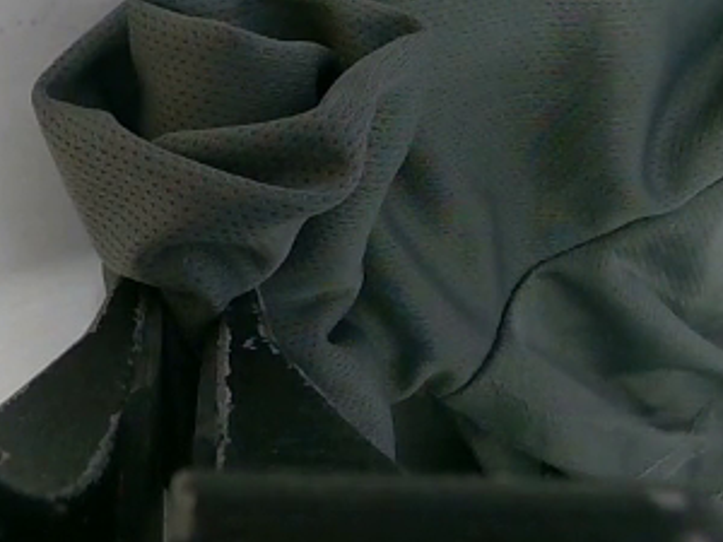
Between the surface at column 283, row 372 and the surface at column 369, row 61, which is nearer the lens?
surface at column 283, row 372

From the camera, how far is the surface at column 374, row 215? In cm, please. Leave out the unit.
16.2

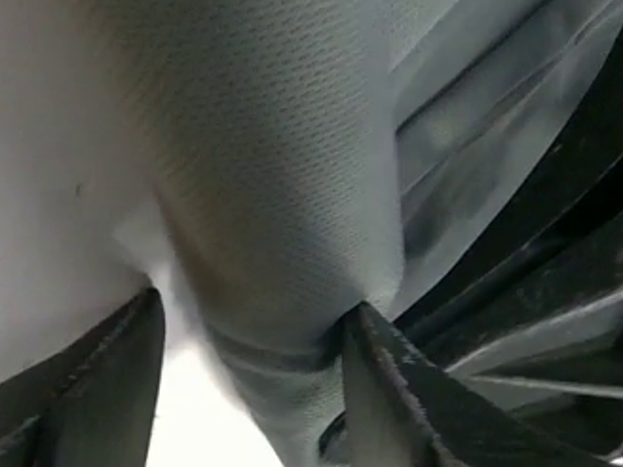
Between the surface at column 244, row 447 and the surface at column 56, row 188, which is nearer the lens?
surface at column 56, row 188

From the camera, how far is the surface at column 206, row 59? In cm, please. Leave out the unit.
9.2

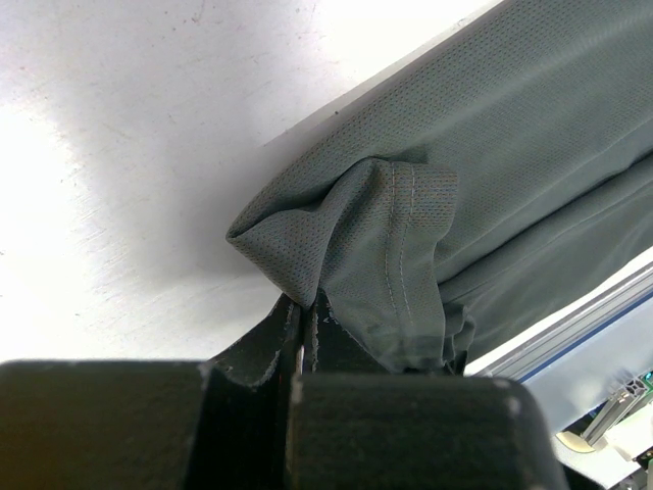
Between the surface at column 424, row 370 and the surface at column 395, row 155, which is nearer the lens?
surface at column 395, row 155

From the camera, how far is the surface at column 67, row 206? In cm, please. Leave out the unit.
10.3

